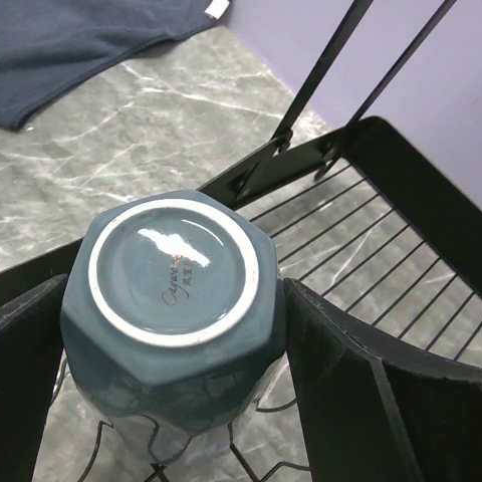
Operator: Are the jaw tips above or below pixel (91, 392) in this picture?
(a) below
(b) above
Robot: b
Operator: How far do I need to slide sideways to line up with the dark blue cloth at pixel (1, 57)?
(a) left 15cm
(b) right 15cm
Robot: a
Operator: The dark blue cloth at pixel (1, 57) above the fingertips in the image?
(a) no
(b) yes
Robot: b
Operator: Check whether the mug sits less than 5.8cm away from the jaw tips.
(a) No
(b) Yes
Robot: b
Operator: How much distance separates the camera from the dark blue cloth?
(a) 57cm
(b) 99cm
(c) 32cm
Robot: c
